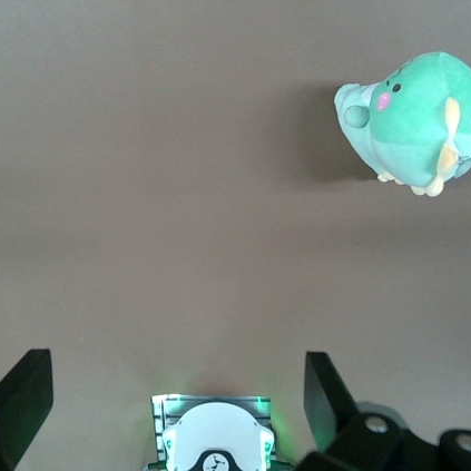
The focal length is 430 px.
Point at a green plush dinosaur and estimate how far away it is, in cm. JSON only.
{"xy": [416, 125], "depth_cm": 38.0}
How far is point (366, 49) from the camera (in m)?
0.526
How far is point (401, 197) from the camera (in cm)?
58.6
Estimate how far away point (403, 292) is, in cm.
63.4
